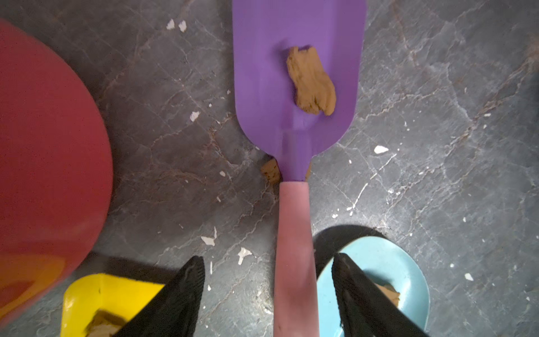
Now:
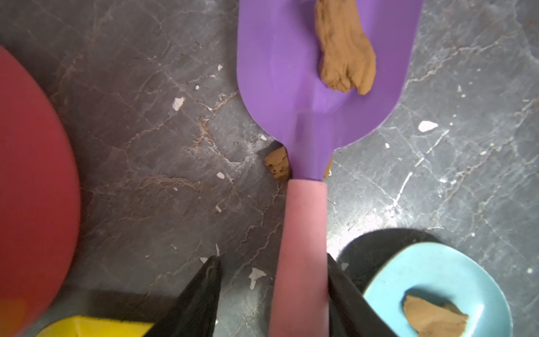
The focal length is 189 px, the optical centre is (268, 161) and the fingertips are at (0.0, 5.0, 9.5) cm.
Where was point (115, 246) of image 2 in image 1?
[134, 222]
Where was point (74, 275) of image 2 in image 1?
[98, 243]
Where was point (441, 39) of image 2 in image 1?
[394, 87]
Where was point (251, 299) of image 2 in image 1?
[238, 272]
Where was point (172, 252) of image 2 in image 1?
[179, 230]
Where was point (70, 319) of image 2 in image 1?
[95, 276]
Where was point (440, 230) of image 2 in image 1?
[386, 229]
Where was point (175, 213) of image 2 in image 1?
[184, 200]
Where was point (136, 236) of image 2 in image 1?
[152, 216]
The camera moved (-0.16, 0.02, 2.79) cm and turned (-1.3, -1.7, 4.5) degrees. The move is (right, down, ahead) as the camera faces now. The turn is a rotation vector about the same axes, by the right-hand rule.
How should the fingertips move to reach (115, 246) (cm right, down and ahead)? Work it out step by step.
In image 1: (134, 222)
Lens distortion: small
Without the rotation = (134, 222) rotated by (1.3, 1.7, -4.5) degrees = (148, 226)
Disparity in x = 148 - 115 = 33 px
Pixels from centre = 148 - 268 = -120 px
Depth = (focal length * move right - pixels from centre * move ahead) / disparity = (189 * (-0.16) - (-120) * 2.79) / 33 = (-30.24 - (-334.8)) / 33 = 304.56 / 33 = 9.2 cm
Right of the camera: about -7.5 cm
Down from the camera: about 3.9 cm
Offset = (right, down, depth) - fingertips = (-7.5, 3.9, 9.2) - (0.0, 5.0, 9.5) = (-7.5, -1.1, -0.3) cm
Between the fingers? no
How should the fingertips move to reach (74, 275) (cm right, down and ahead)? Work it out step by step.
In image 1: (98, 243)
Lens distortion: small
Without the rotation = (98, 243) rotated by (1.3, 1.7, -4.5) degrees = (116, 248)
Disparity in x = 116 - 74 = 42 px
Pixels from centre = 116 - 268 = -152 px
Depth = (focal length * move right - pixels from centre * move ahead) / disparity = (189 * (-0.16) - (-152) * 2.79) / 42 = (-30.24 - (-424.08)) / 42 = 393.84 / 42 = 9.4 cm
Right of the camera: about -9.7 cm
Down from the camera: about 5.3 cm
Offset = (right, down, depth) - fingertips = (-9.7, 5.3, 9.4) - (0.0, 5.0, 9.5) = (-9.7, 0.3, -0.1) cm
Between the fingers? no
